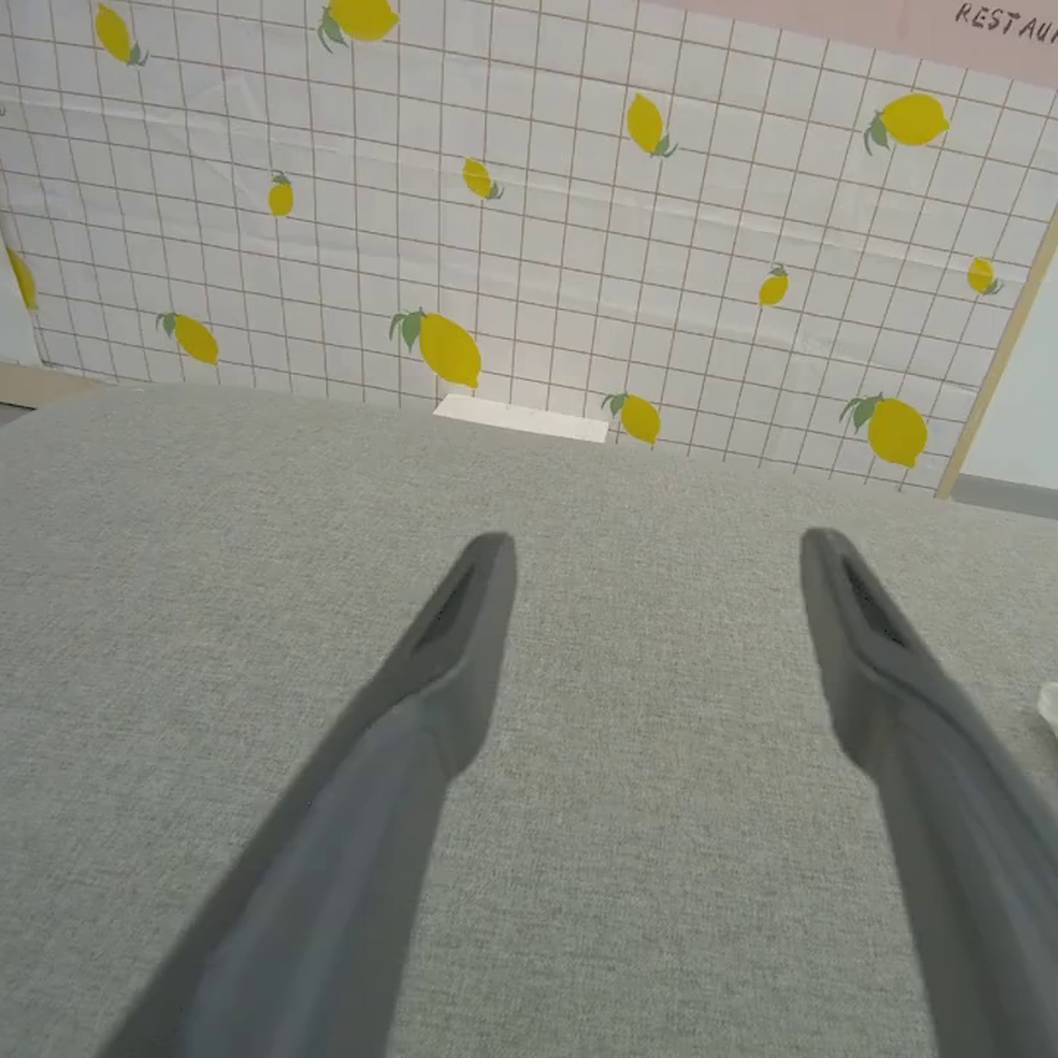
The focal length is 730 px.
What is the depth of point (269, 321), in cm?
93.1
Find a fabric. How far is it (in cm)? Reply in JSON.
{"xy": [27, 673], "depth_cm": 23.5}
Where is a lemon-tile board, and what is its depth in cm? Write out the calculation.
Position in the image: (661, 218)
Edges: (13, 246), (1038, 246)
Size in pixels = 1038 - 13 = 1025 px
Physical size: about 125.0 cm
Distance from the camera = focal length * physical size / size in pixels = 730 * 125.0 / 1025 = 89.0 cm
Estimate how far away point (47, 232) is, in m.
0.89
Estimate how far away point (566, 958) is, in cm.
18.5
